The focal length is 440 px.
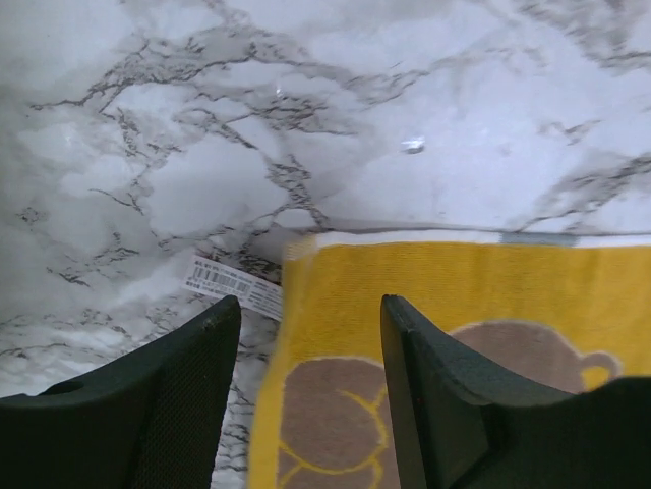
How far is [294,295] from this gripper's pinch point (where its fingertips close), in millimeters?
58

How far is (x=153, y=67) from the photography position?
0.172m

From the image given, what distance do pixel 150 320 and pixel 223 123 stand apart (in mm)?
91

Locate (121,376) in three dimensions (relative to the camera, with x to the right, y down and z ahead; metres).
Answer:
(-0.037, 0.024, 0.081)

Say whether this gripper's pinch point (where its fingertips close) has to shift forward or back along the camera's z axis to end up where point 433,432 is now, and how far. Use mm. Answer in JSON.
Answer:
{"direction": "back", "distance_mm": 72}

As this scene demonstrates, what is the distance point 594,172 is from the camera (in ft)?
0.736

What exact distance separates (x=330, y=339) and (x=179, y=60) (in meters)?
0.138

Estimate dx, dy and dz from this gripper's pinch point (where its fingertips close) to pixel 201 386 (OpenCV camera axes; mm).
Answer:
(-23, 12, -49)

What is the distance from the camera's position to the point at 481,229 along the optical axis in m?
0.219

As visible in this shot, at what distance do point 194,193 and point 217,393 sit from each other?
9.7 centimetres

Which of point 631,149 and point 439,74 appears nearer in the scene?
point 439,74

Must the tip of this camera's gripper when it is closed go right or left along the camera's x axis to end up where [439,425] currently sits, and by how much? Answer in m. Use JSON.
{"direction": "right", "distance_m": 0.024}

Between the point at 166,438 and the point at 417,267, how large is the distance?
157 millimetres

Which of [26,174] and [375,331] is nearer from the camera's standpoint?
[26,174]

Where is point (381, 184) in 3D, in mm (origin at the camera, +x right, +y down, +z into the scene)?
(26, -27, 202)

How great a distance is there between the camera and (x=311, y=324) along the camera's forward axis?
211 millimetres

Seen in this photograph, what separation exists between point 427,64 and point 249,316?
0.138m

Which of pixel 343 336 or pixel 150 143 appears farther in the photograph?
pixel 343 336

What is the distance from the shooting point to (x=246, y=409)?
0.216 m

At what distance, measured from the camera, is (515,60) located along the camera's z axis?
201mm

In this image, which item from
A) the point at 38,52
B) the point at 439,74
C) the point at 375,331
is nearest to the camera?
the point at 38,52

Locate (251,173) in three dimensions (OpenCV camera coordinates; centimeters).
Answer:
(-3.1, -3.0, 18.9)

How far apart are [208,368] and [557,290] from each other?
7.99 inches

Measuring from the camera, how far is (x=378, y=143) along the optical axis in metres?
0.197

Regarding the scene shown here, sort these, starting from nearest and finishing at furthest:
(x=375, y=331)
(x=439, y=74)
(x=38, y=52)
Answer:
(x=38, y=52), (x=439, y=74), (x=375, y=331)

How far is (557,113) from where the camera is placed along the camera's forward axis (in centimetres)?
21.2

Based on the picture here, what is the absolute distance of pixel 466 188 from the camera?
0.694ft
